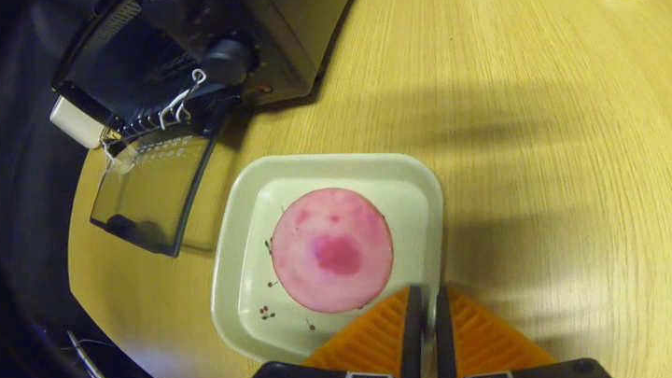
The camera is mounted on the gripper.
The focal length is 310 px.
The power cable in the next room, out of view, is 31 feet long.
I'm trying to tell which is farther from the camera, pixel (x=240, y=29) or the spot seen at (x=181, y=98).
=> The spot seen at (x=181, y=98).
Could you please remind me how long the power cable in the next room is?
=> It is 31 feet long.
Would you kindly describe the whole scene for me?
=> A pale, square tray with rounded corners sits on a light wooden table, with a round pink item inside it. A dark appliance that looks like a toaster oven stands nearby with its glass door open. Orange gripper fingers reach in from the bottom of the view.
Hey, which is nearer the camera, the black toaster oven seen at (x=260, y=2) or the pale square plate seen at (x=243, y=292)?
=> The black toaster oven.
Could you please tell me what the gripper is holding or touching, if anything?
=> The gripper's fingers appear to be at the edge of a pale square tray.
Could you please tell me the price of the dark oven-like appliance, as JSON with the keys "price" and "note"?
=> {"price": null, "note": "I'm sorry, but the price can't be told from this photo."}
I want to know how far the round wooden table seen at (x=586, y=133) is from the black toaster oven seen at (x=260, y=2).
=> About 0.221m.
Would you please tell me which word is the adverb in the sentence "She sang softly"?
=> The adverb is "softly", as it describes how she sang.
